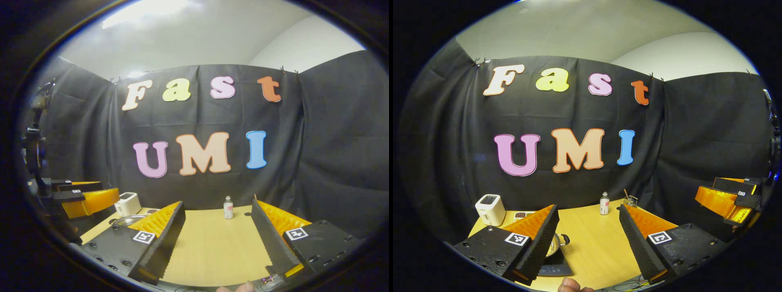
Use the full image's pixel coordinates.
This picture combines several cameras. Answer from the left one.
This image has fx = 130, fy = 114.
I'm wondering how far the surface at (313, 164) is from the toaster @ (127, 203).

Somewhere around 54.3 inches.

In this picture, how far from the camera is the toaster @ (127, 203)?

That's 27.9 inches.

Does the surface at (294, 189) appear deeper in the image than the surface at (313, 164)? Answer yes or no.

yes

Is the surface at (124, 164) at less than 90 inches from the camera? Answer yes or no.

yes

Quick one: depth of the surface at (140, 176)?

The surface at (140, 176) sits about 36.4 inches away.

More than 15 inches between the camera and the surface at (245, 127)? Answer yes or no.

yes

